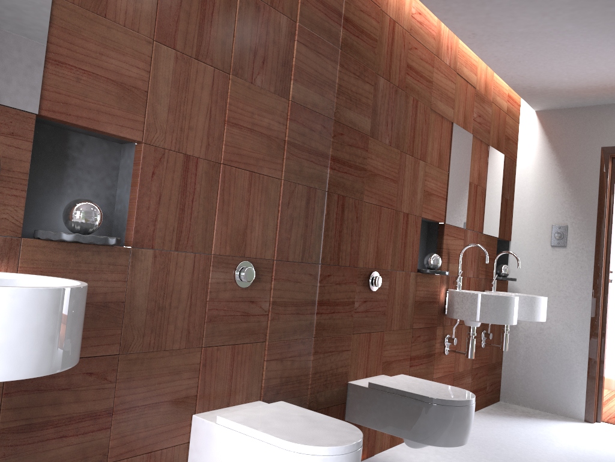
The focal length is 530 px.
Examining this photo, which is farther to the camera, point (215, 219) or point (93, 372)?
point (215, 219)

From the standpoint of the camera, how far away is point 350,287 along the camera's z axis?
86.7 inches

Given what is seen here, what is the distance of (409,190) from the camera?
2075 mm

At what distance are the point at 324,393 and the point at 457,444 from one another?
1.94 feet

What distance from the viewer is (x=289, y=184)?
6.99 feet

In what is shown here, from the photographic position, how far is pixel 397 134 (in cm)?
213

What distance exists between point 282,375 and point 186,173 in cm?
91

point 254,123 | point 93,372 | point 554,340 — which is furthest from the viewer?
point 254,123

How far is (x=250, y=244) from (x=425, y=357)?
30.3 inches

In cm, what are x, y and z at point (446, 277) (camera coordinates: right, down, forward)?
(51, 17, 195)

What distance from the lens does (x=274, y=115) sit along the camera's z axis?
6.74 ft

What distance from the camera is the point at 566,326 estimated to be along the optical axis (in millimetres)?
1681

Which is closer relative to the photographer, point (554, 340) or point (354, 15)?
point (554, 340)

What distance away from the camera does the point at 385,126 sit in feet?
7.13

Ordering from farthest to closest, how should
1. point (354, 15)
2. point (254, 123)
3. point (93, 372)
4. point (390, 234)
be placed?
point (354, 15), point (390, 234), point (254, 123), point (93, 372)

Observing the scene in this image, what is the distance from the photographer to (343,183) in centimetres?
228

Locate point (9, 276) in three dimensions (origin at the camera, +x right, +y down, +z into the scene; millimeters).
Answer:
(-713, 109, 1276)

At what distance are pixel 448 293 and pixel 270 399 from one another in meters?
0.80

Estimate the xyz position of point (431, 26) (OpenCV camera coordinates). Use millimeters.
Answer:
(486, -800, 2089)

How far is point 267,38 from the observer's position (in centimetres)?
201

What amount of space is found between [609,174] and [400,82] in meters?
0.87

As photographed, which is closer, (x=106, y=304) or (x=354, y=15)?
(x=106, y=304)

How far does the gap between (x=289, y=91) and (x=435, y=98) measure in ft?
1.87
